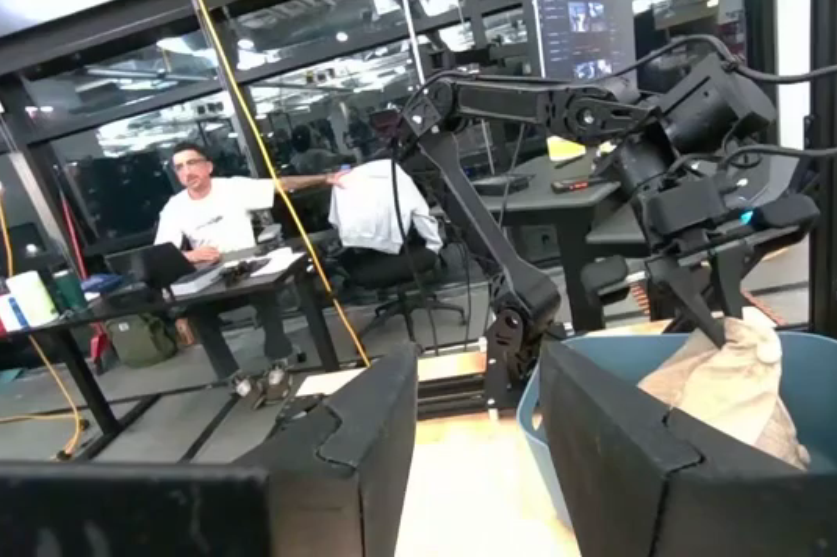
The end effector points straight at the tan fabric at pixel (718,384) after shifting 21.5 cm right and 15.5 cm down.
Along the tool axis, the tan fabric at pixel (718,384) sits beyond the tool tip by 24.8 cm.
